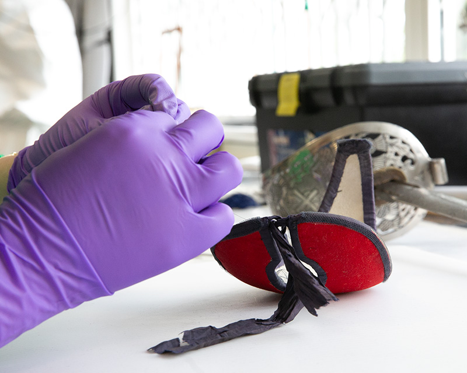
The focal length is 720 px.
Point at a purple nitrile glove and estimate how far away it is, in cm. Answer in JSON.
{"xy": [98, 114], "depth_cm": 51.1}
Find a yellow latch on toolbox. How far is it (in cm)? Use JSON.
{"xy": [288, 94], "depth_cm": 83.1}
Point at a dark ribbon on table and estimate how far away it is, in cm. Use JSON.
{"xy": [284, 312], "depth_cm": 45.7}
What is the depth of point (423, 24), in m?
0.999
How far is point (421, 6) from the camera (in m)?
0.996
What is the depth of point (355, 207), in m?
0.556
